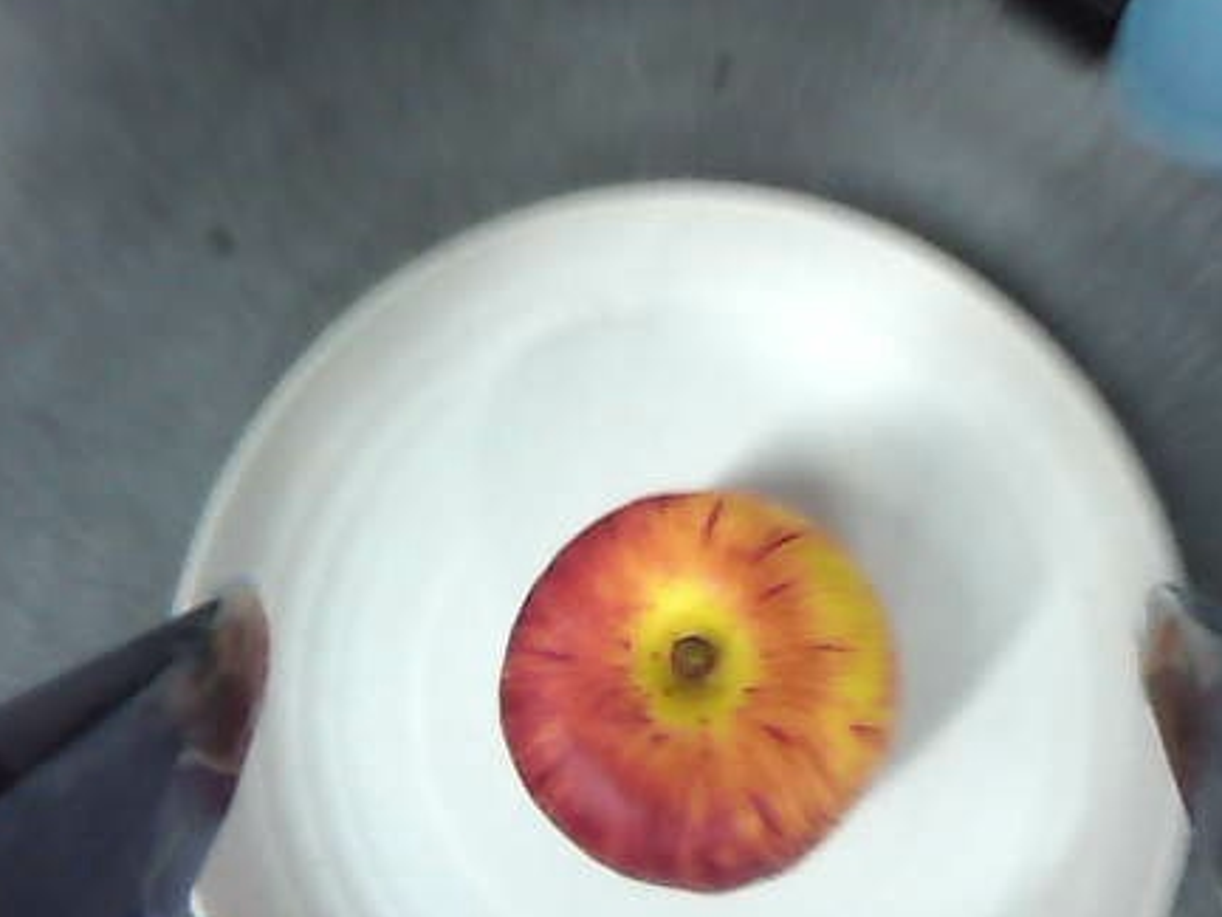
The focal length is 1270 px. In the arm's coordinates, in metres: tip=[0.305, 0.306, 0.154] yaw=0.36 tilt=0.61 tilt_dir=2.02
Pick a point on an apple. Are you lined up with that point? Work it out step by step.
Apple: at (692, 681)
Where the gripper would land, going straight down: (739, 644)
Offset right in the image ≈ -0.007 m
Offset up in the image ≈ -0.006 m
Image right, in the arm's axes = (cos(yaw), sin(yaw)) = (cos(0.36), sin(0.36)) = (0.936, 0.352)
Image up, in the arm's axes = (-sin(yaw), cos(yaw)) = (-0.352, 0.936)
Move = offset right · image right + offset up · image up = -0.007 · (0.936, 0.352) + (-0.006) · (-0.352, 0.936) = (-0.004, -0.008) m
Target = tip + move = (0.305, 0.306) + (-0.004, -0.008) = (0.301, 0.298) m
Distance to move = √((-0.004)² + (-0.008)²) = 0.009 m
Lined up (within 0.02 m)? 0.009 < 0.02, so yes
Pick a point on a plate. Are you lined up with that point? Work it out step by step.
Plate: at (639, 354)
Where the gripper would land, going straight down: (739, 644)
Offset right in the image ≈ -0.025 m
Offset up in the image ≈ 0.064 m
Image right, in the arm's axes = (cos(yaw), sin(yaw)) = (cos(0.36), sin(0.36)) = (0.936, 0.352)
Image up, in the arm's axes = (-sin(yaw), cos(yaw)) = (-0.352, 0.936)
Move = offset right · image right + offset up · image up = -0.025 · (0.936, 0.352) + 0.064 · (-0.352, 0.936) = (-0.046, 0.051) m
Target = tip + move = (0.305, 0.306) + (-0.046, 0.051) = (0.259, 0.357) m
Distance to move = √((-0.046)² + 0.051²) = 0.069 m
Lined up (within 0.02 m)? 0.069 ≥ 0.02, so no
